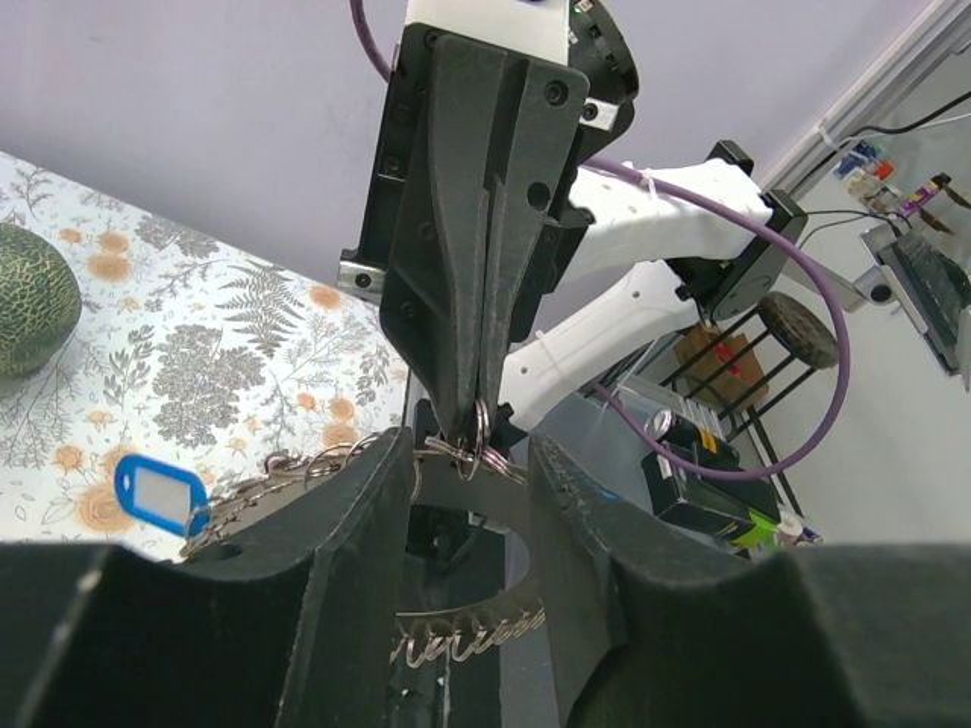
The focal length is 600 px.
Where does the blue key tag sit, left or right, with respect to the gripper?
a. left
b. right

a

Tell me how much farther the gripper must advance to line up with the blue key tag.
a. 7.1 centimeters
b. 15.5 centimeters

b

